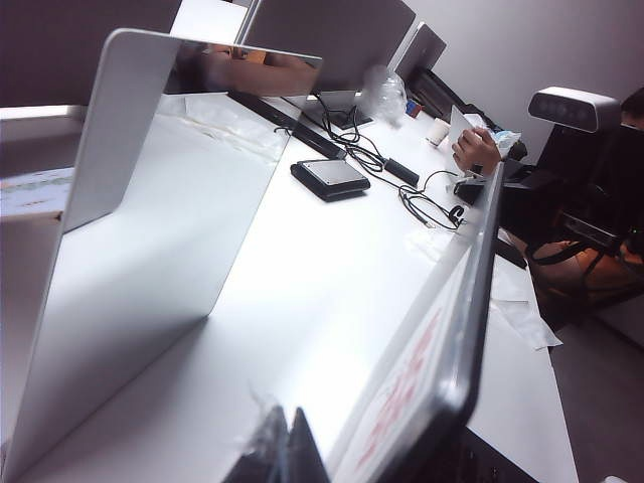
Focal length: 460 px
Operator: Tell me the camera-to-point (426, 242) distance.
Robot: 815mm.
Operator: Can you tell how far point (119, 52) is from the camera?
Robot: 135mm.
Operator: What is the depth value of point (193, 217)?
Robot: 250mm.
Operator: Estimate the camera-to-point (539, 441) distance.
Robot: 495mm.
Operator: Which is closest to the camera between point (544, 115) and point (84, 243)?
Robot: Point (84, 243).
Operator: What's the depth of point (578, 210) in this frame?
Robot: 379mm.
